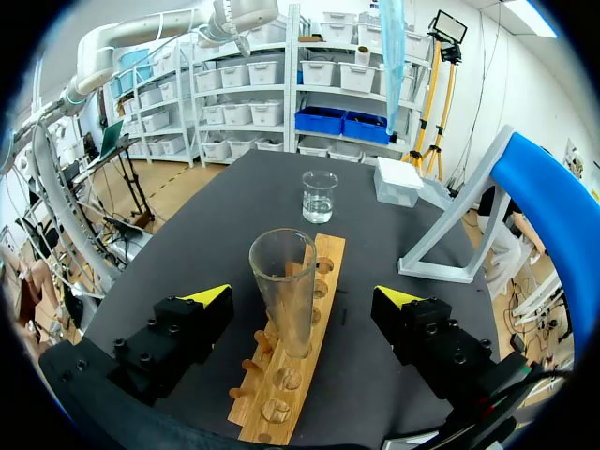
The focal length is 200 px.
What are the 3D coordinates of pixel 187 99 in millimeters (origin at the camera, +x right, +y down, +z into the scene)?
(-1654, -1686, 2063)

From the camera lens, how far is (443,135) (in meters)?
1.682

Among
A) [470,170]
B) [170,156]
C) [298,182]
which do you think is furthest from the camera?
[170,156]

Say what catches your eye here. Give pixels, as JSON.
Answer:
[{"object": "wooden rack", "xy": [282, 403]}]

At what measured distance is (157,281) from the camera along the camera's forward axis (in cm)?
25.2

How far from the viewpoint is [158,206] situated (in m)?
1.635

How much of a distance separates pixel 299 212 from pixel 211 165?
2.321 metres

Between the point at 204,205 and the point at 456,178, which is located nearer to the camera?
the point at 204,205

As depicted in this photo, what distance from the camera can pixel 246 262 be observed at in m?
0.302

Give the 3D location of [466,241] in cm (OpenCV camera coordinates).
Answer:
(38.0, 5.2, 34.5)

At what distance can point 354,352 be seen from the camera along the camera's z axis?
199mm

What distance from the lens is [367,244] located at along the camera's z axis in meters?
0.342

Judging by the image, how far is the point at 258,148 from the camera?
196.7 cm

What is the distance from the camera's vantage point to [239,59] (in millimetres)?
1684

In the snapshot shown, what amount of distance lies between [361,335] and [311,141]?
1.972 meters

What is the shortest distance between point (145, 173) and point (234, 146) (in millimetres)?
1613

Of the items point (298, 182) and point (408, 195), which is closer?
point (408, 195)

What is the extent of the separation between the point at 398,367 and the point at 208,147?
95.60 inches
